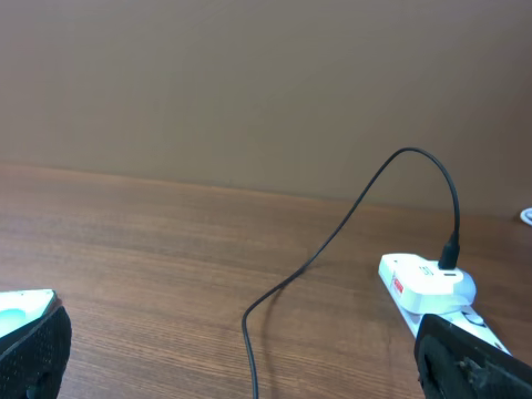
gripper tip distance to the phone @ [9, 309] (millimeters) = 347
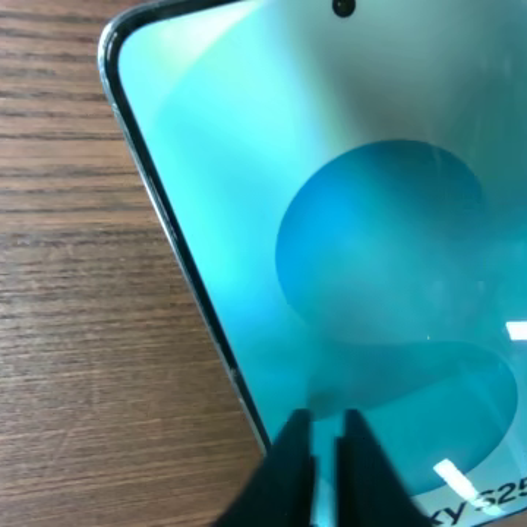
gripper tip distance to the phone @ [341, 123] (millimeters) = 60
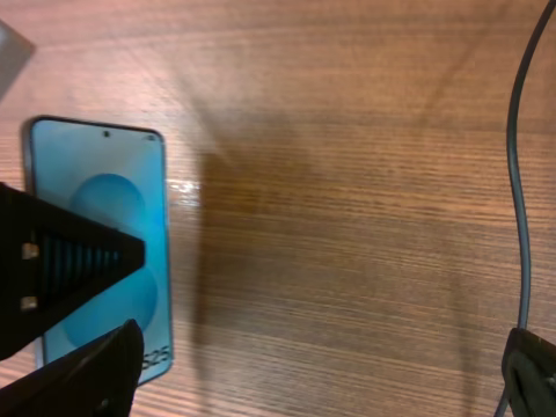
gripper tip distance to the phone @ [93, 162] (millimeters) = 157
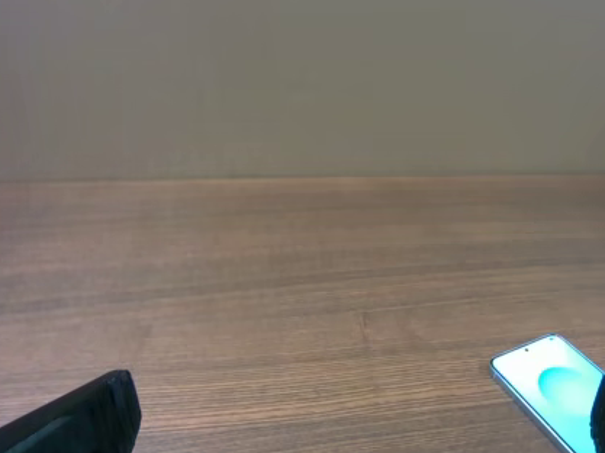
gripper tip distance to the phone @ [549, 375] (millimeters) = 270
